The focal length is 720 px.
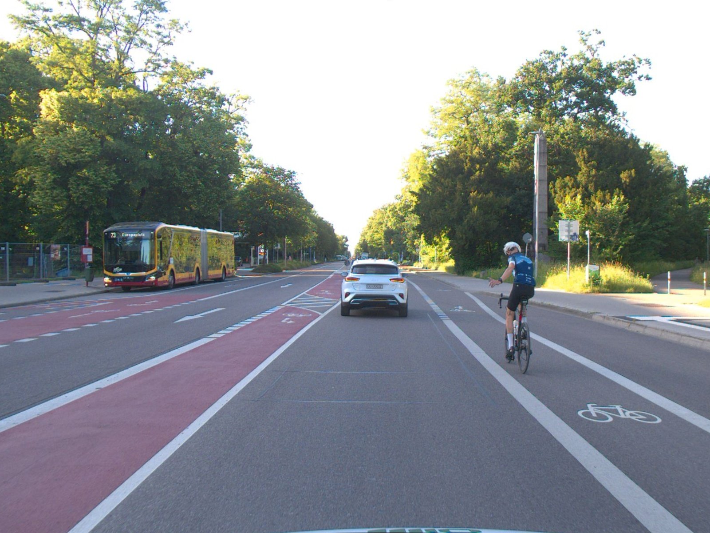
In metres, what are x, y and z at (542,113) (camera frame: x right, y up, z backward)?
(16.22, 12.54, -61.21)

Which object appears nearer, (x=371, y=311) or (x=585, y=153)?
(x=371, y=311)

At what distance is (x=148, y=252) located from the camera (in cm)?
3471

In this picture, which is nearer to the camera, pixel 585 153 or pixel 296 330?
pixel 296 330

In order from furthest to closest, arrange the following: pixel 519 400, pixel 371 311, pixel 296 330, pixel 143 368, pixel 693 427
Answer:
pixel 371 311 → pixel 296 330 → pixel 143 368 → pixel 519 400 → pixel 693 427

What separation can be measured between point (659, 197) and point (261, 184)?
39.5 meters

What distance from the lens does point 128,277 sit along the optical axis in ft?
113

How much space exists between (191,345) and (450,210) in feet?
163

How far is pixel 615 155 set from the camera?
193 ft

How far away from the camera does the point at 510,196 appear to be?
62.8 metres

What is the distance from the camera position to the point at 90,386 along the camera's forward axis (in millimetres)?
8501

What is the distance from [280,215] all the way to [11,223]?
94.1 ft

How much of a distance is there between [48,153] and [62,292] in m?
18.3

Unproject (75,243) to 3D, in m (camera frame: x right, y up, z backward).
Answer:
(-19.46, 1.56, -50.85)

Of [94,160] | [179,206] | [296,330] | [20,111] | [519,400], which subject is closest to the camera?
[519,400]

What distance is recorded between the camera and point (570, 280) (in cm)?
3457

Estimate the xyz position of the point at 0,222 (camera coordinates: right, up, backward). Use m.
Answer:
(-29.02, 3.42, -60.11)

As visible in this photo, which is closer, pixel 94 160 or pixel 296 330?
pixel 296 330

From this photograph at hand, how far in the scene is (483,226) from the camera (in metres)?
59.9

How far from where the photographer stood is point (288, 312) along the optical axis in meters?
20.9

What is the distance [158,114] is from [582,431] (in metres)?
51.7

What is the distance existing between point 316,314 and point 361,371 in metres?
10.3

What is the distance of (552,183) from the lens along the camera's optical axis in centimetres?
6005
